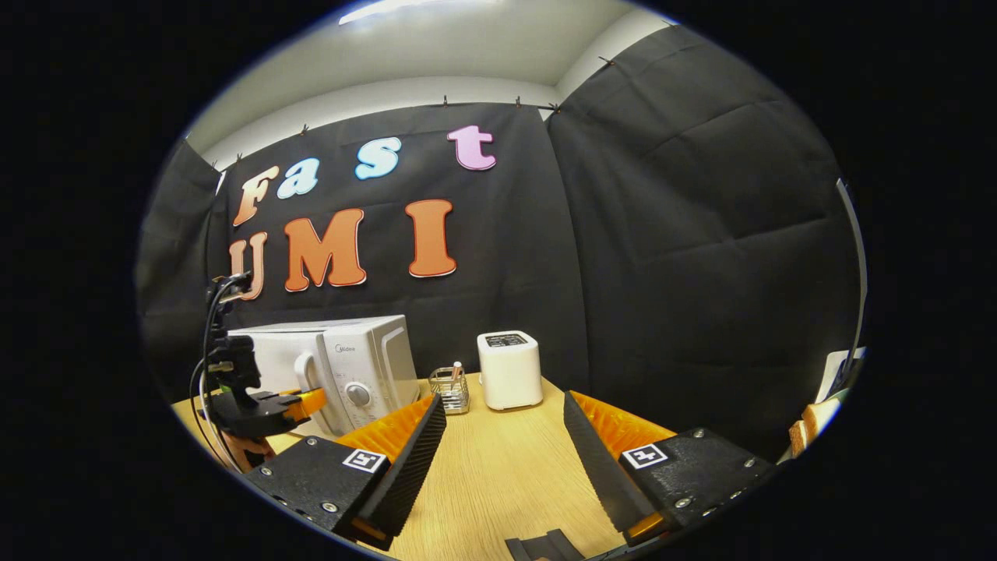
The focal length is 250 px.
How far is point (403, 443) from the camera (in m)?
0.091
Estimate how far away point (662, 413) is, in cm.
53.8
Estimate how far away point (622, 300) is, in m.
0.719
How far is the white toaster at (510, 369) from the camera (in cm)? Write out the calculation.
True size ≈ 12.2 cm
Edge pixels: (480, 373), (540, 367)
Size in the image = √((540 - 480)² + (373 - 367)²) = 60 px
Distance from the camera = focal length × true size / size in the image = 250 × 12.2 / 60 = 50.8 cm
